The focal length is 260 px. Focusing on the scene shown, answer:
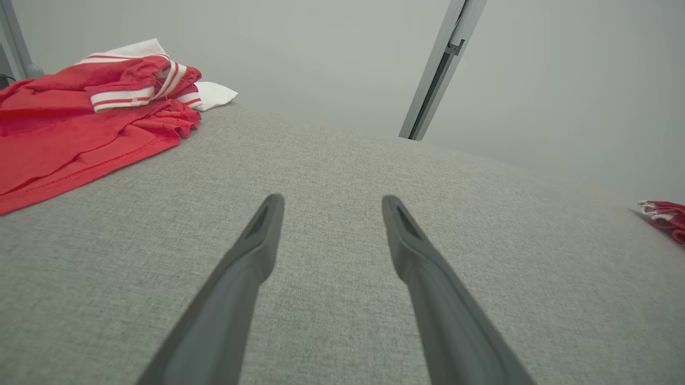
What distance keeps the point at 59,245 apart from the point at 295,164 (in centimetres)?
18.7

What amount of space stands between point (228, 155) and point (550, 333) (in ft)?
1.014

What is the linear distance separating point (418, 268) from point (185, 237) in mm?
170

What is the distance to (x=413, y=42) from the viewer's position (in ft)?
1.965

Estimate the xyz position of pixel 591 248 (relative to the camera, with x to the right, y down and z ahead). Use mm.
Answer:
(264, 69, 265)

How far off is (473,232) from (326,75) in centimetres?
53.4

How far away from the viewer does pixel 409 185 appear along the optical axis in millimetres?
287

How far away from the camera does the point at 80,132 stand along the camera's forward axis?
9.57 inches

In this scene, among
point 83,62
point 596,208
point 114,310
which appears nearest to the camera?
point 114,310

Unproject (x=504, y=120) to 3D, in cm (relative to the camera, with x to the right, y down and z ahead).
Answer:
(44.3, -17.4, 70.2)

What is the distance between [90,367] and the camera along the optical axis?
0.117 meters

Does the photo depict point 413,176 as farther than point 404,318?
Yes

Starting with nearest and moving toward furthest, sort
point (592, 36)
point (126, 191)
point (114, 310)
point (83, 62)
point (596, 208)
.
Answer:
point (114, 310)
point (126, 191)
point (83, 62)
point (596, 208)
point (592, 36)

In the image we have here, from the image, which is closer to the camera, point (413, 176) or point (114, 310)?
point (114, 310)

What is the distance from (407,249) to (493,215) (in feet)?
0.794

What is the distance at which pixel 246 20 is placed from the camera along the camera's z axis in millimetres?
579

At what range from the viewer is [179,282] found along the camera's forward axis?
157 millimetres

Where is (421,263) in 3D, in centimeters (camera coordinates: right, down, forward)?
(2.2, 2.2, 7.4)

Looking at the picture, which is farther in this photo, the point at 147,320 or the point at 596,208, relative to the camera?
the point at 596,208

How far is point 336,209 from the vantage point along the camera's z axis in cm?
23.1

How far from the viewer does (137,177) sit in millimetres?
217

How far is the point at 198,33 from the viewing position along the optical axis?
0.595 m

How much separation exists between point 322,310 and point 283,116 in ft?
0.973
